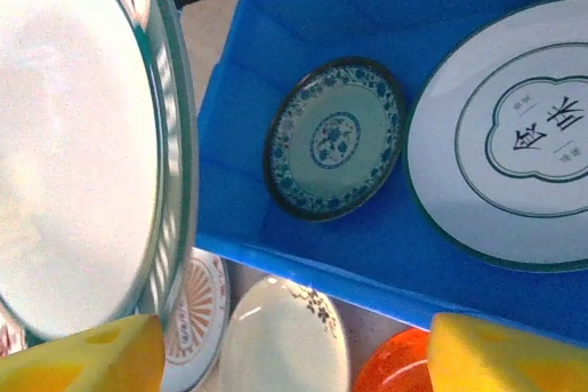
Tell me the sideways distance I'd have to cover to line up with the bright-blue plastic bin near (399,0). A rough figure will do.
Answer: right 3 inches
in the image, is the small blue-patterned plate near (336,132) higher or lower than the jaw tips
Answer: higher
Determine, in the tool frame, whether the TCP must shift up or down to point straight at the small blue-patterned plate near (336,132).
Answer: down
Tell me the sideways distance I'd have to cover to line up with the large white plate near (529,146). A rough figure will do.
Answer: right 6 inches
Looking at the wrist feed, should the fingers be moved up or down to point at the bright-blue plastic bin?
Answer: up
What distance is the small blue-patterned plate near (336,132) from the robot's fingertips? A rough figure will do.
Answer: 13 inches
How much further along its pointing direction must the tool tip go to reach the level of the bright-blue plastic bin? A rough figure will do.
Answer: 12 inches
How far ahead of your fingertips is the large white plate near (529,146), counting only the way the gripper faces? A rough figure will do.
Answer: 8 inches
